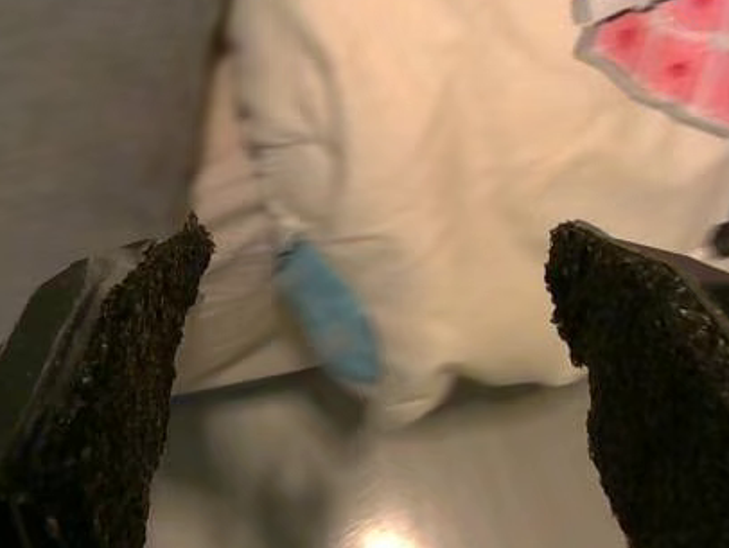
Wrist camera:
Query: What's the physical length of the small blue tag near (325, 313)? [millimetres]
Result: Around 75 mm, longest side.
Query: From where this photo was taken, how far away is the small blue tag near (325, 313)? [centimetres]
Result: I'd estimate 32.0 cm.
